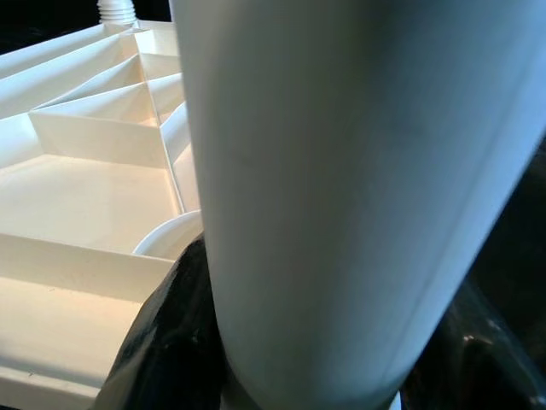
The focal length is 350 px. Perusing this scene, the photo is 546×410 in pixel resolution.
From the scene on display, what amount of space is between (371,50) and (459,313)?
0.046m

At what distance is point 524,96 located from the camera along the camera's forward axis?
0.143ft

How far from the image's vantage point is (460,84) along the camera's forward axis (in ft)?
0.134

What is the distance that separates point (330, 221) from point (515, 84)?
0.094 ft

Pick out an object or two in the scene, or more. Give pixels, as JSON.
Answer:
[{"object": "white tube", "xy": [358, 196]}]

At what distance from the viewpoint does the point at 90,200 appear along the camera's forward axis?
0.169 m

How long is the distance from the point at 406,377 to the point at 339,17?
0.060 metres

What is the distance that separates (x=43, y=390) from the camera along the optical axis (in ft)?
0.282

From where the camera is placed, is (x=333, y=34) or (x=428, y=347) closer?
(x=333, y=34)

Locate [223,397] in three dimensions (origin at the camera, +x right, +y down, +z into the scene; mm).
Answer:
(-10, 39, 68)

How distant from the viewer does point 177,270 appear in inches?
2.62

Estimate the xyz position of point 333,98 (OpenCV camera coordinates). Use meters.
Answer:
(0.007, -0.012, 0.042)

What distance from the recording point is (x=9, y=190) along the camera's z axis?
17.3 centimetres

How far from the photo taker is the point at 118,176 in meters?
0.185

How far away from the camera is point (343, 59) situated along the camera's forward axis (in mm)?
40
